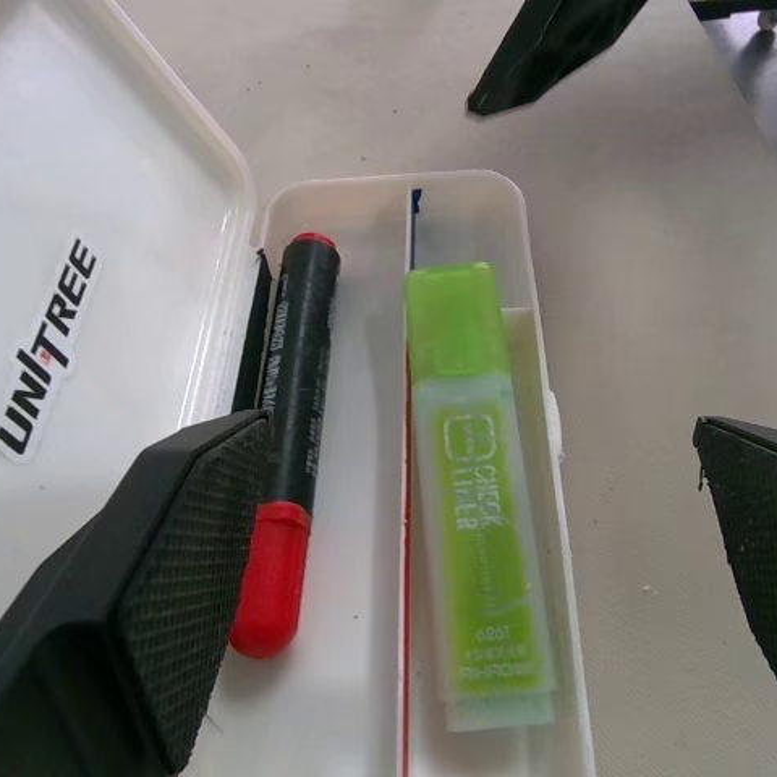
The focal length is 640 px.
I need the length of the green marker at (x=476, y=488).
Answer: Around 11.3 cm long.
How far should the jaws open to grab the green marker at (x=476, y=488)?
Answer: It measures about 2.5 cm.
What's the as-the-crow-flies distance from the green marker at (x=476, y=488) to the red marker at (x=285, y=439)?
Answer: Estimated: 5.1 cm.
